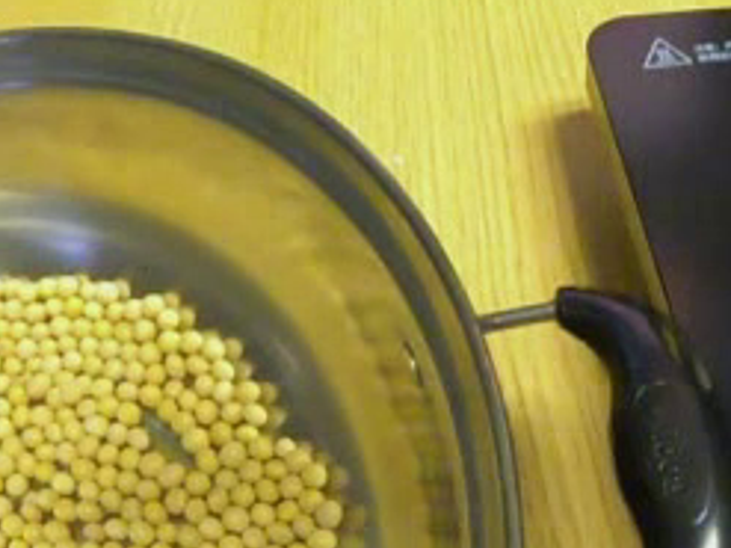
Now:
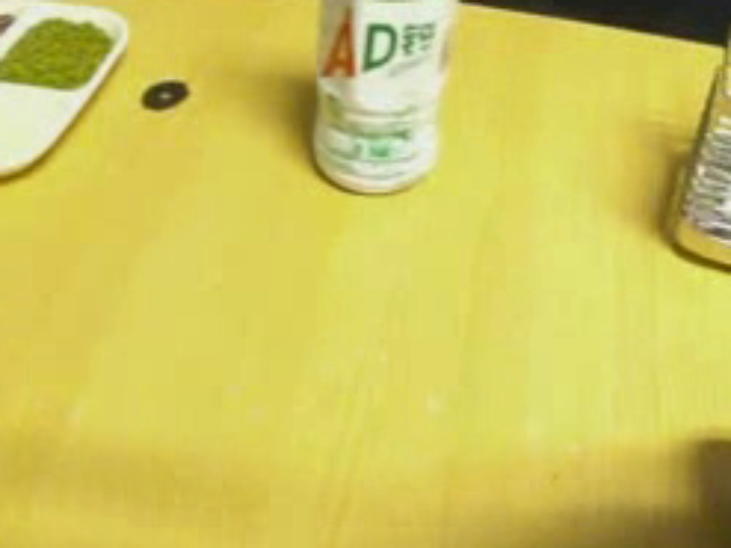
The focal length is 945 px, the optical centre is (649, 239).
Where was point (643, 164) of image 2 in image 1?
out of view
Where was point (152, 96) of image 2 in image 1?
out of view
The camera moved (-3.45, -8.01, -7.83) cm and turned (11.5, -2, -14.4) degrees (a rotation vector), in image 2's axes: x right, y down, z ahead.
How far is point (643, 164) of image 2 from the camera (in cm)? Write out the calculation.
Match in image 1: out of view, so can't triangulate
Depth by eye ~ 52.7 cm
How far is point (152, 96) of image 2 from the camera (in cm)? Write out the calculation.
Match in image 1: out of view, so can't triangulate
Depth by eye ~ 47.3 cm
